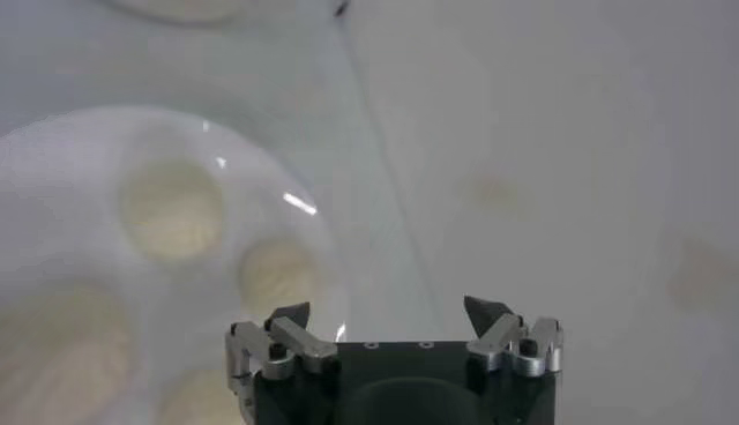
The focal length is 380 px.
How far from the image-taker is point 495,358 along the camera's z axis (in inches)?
5.84

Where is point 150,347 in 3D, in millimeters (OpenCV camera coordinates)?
(-163, 94, 277)

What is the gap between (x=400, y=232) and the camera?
0.546 meters

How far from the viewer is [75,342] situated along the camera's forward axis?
0.807ft

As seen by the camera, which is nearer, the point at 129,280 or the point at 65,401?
the point at 65,401

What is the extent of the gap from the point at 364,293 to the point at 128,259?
0.828 feet

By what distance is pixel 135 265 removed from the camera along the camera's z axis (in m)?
0.285

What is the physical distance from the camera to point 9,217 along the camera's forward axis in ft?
0.781

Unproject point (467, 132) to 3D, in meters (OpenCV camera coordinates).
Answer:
(0.127, -0.117, 0.510)

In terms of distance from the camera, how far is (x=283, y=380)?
142 mm

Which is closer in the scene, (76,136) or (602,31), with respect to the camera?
(76,136)

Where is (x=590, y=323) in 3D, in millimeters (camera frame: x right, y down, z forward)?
(250, 120, 433)

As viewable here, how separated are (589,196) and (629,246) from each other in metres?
0.066

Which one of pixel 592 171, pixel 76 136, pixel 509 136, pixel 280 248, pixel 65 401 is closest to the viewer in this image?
pixel 65 401

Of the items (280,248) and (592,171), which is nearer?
(280,248)

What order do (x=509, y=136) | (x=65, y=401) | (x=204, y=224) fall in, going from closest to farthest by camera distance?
(x=65, y=401)
(x=204, y=224)
(x=509, y=136)

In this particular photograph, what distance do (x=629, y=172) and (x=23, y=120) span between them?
53.5 cm

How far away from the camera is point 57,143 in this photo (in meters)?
0.262

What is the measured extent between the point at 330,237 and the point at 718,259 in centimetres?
38.2

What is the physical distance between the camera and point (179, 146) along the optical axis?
32.9 centimetres

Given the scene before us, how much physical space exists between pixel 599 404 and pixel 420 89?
459mm

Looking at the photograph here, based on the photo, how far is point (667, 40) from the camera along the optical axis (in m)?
0.371

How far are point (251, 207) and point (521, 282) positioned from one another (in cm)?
33.8
